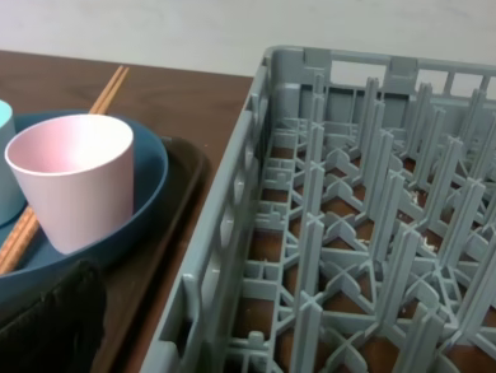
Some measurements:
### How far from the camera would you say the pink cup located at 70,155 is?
Approximately 30.6 cm

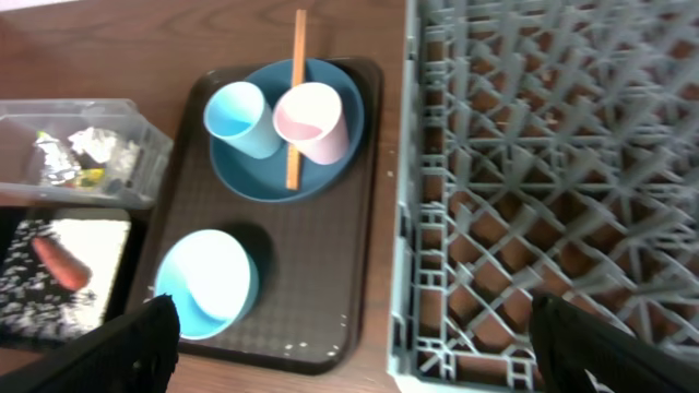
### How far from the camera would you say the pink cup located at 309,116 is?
Approximately 43.0 cm

